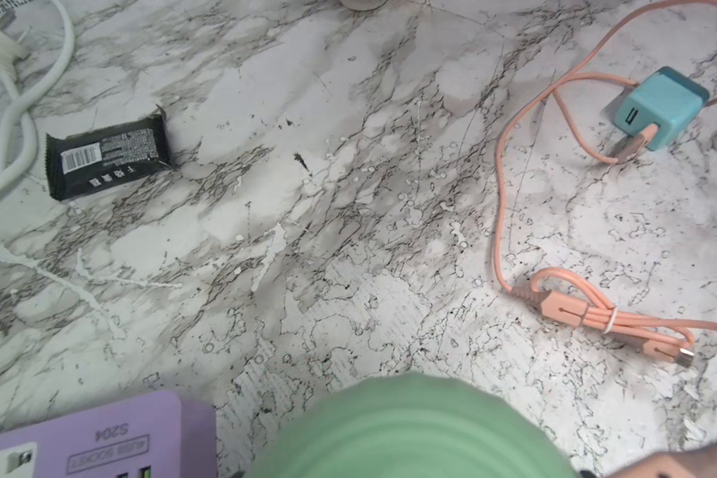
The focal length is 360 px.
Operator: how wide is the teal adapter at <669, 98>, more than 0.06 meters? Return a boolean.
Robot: False
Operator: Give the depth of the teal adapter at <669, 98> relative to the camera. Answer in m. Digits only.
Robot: 0.244
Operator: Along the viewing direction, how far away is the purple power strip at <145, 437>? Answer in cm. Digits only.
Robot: 15.2
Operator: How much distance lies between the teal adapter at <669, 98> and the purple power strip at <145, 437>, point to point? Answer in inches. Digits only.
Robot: 14.1
